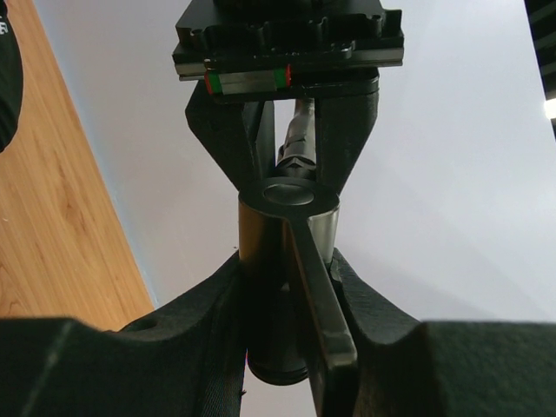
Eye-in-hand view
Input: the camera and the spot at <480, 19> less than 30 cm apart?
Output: No.
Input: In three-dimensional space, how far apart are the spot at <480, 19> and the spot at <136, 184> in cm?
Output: About 77.5 cm.
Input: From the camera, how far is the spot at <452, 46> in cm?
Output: About 74.4 cm.
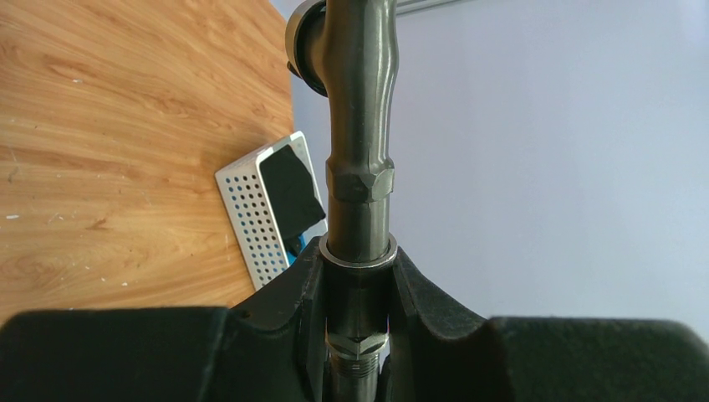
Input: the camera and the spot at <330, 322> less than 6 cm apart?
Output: No.
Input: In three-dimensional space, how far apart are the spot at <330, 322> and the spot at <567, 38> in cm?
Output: About 91.9 cm.
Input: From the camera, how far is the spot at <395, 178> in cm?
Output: About 88.9 cm.
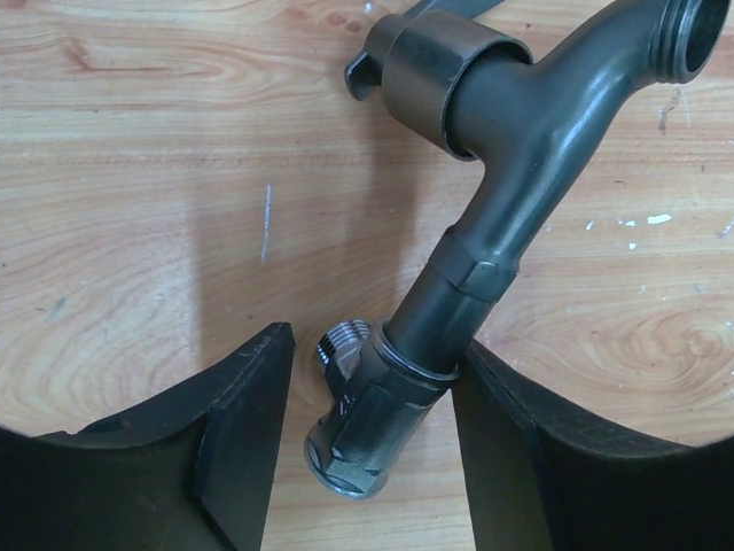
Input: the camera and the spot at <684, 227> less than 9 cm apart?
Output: No.
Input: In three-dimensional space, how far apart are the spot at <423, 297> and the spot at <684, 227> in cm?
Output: About 11.6 cm.
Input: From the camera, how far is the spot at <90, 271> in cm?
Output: About 14.0 cm.
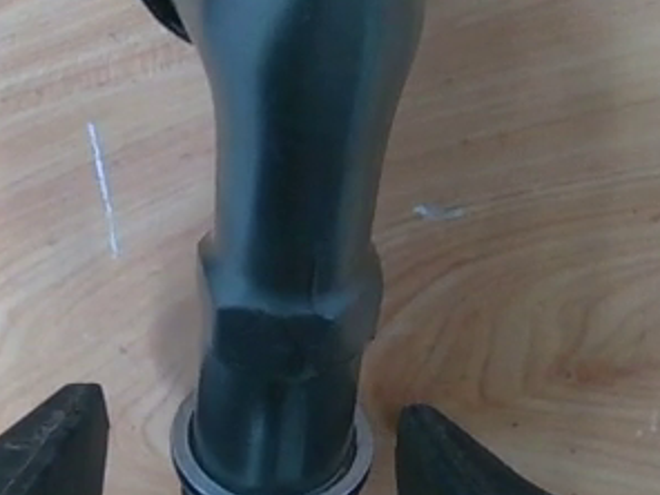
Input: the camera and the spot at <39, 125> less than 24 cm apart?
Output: Yes.
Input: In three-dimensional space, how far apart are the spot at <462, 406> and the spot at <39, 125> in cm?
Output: About 8.3 cm.
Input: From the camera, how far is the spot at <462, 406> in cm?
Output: About 14.9 cm.
